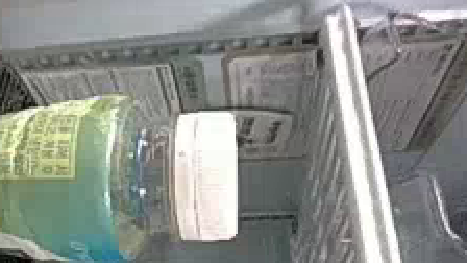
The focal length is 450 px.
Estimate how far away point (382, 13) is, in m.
0.258
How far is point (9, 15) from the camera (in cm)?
26.7
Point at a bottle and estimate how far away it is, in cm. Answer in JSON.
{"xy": [61, 180], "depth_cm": 12.9}
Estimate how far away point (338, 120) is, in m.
0.203
